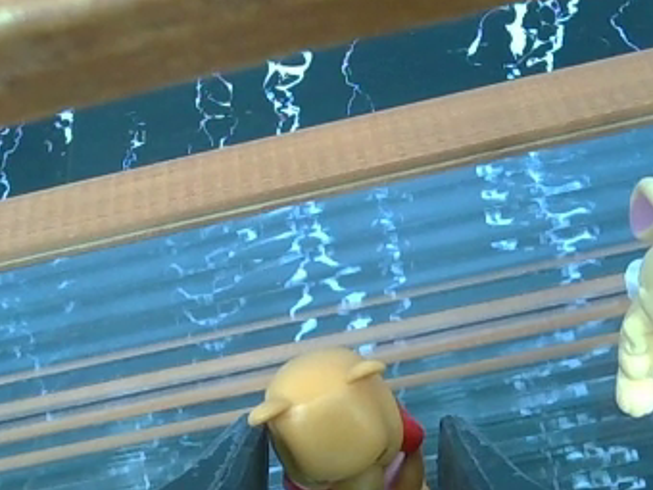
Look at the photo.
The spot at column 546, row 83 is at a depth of 21.2 cm.
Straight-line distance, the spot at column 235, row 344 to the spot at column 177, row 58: 31.6 cm.
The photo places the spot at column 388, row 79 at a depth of 42.2 cm.
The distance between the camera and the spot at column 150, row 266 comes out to 38.9 cm.
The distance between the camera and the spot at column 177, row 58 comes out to 4.8 cm.
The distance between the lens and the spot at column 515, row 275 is 34.7 cm.
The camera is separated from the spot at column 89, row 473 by 33.7 cm.
